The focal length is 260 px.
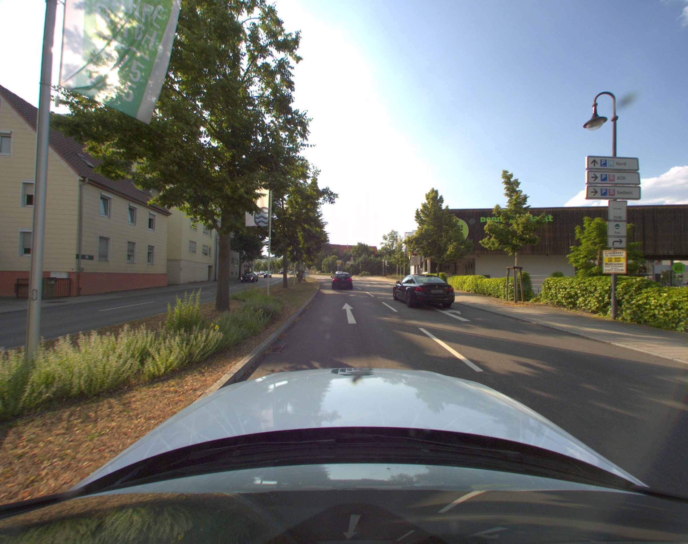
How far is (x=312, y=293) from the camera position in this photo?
16940 millimetres

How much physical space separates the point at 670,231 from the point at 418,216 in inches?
1141

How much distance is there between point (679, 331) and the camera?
6026 mm

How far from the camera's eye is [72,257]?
49.7 ft

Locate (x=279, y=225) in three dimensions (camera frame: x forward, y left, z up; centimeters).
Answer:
(1939, 526, 336)

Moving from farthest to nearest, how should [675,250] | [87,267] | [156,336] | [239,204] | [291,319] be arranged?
[675,250], [87,267], [291,319], [239,204], [156,336]

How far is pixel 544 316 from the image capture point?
8.25m

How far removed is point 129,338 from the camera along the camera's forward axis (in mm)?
4058

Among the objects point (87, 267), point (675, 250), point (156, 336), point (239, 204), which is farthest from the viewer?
point (675, 250)

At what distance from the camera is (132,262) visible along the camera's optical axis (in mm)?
20105

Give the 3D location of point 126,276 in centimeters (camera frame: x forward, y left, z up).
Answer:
(1913, 1651, -47)

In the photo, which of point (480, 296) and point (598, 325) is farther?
point (480, 296)

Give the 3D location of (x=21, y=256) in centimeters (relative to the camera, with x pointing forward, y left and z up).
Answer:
(1480, 1883, 80)

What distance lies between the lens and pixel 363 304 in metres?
11.8

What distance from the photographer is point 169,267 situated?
89.0ft

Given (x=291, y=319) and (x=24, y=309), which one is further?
(x=24, y=309)

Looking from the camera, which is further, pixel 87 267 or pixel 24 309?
pixel 87 267

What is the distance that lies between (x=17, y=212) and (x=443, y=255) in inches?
1092

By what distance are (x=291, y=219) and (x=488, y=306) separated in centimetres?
1344

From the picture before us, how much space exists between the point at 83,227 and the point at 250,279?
21.4 metres

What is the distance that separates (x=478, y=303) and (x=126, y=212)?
958 inches

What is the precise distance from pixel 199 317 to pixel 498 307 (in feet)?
34.2

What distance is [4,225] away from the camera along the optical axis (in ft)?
48.3
